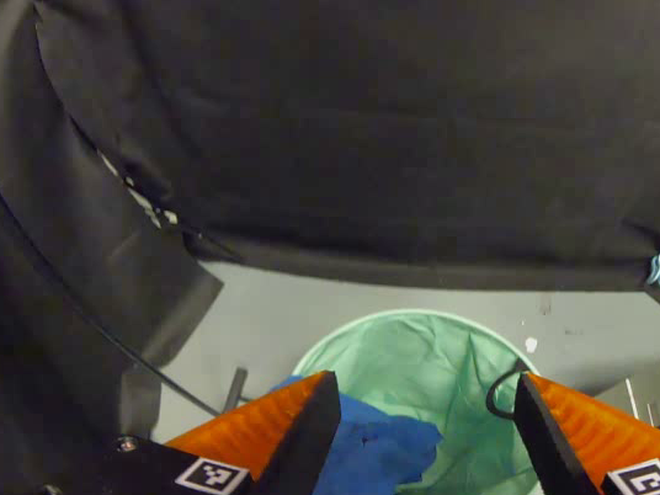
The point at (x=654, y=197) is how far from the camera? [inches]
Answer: 27.4 in
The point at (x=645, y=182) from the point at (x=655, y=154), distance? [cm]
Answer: 10.5 cm
